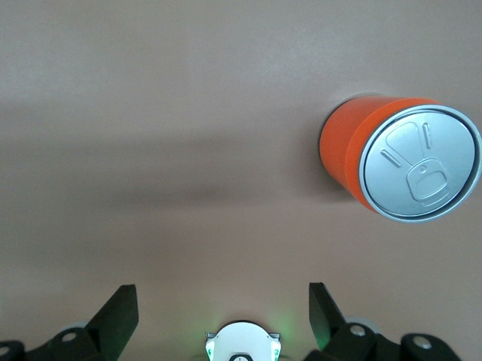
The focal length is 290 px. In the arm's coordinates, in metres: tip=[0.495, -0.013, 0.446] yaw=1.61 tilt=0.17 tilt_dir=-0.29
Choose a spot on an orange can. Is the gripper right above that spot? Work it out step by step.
Orange can: at (403, 158)
Spot straight below the gripper: (247, 149)
Offset right in the picture: about 0.214 m
Offset up in the picture: about 0.022 m, ignoring height (the point only appears below the landing spot because of the viewpoint)
Picture right, in the arm's axes = (cos(yaw), sin(yaw)) = (cos(1.61), sin(1.61)) = (-0.039, 0.999)
Picture up, in the arm's axes = (-sin(yaw), cos(yaw)) = (-0.999, -0.039)
Move = offset right * picture right + offset up * picture up = 0.214 * (-0.039, 0.999) + 0.022 * (-0.999, -0.039) = (-0.030, 0.213) m
Goal = tip + move = (0.495, -0.013) + (-0.030, 0.213) = (0.465, 0.200) m
Distance to move = sqrt((-0.030)^2 + 0.213^2) = 0.215 m
Lined up (within 0.02 m)? 0.215 >= 0.02, so no
